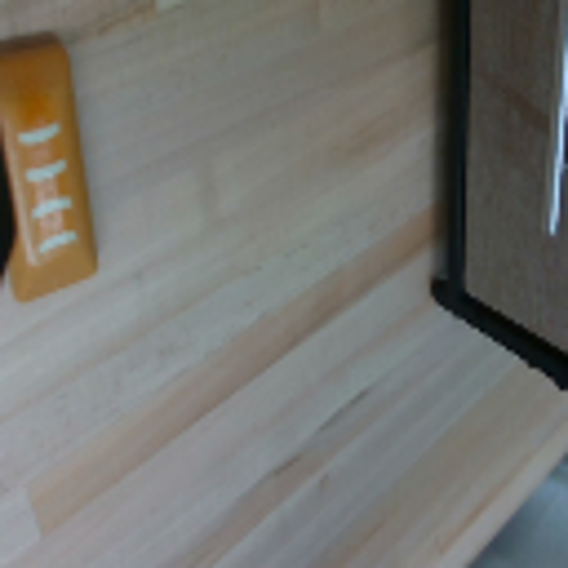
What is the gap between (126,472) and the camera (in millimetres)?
402

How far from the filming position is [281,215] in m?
0.43

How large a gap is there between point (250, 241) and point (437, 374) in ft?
0.86

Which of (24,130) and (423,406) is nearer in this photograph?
(24,130)

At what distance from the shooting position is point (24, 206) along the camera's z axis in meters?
0.32

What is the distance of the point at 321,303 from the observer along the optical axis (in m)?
0.47

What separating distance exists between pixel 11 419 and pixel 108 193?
0.404 feet

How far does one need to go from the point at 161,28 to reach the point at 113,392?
186 mm

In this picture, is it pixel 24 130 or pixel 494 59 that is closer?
pixel 24 130

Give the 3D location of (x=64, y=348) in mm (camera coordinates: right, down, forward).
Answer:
(-143, 32, 359)

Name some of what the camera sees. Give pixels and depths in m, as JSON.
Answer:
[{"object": "orange block", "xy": [46, 166], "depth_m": 0.317}]

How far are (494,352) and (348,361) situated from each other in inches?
8.50

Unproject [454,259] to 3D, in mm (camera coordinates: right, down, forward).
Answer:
(160, -16, 516)

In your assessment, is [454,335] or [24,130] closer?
[24,130]

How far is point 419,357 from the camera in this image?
55.5cm

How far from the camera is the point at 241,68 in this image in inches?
15.08

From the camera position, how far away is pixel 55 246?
326mm

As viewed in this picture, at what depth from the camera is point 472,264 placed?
1.652ft
